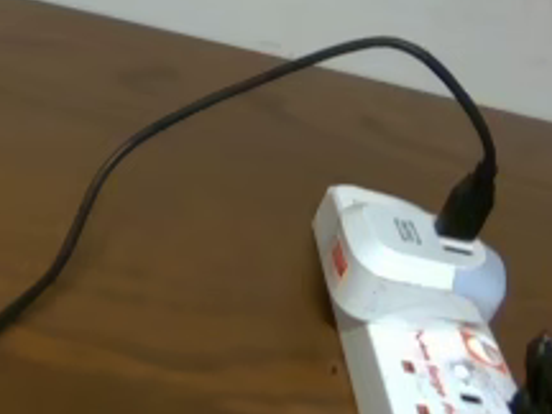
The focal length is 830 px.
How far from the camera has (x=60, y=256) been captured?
364mm

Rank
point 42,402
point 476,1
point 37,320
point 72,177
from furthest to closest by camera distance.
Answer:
point 476,1 > point 72,177 > point 37,320 > point 42,402

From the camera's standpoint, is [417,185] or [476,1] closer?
[417,185]

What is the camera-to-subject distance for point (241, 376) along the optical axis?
0.34 m

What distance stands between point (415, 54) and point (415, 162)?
0.400 ft

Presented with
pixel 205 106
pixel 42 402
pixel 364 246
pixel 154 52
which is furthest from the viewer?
pixel 154 52

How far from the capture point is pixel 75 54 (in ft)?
1.74

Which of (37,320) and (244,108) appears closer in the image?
(37,320)

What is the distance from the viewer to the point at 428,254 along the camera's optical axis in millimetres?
366

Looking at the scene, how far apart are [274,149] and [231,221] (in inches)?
3.43

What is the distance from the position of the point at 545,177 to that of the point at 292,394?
0.984ft

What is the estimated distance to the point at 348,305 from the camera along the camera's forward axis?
376mm

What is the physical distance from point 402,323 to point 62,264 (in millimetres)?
145

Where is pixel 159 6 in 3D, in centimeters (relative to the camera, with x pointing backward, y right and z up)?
(-59.7, -8.5, 14.7)

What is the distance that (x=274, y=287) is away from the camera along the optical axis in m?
0.40

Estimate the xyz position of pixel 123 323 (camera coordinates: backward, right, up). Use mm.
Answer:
(-348, -64, -49)

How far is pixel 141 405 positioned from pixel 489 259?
0.16 m

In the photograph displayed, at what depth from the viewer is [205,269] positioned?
15.54 inches

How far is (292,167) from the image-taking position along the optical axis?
0.49 m

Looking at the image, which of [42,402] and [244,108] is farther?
[244,108]

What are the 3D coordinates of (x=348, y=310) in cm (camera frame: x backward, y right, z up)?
(-37.7, 2.9, -4.4)

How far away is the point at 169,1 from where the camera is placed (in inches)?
23.46

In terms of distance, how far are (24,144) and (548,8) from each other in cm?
40.0
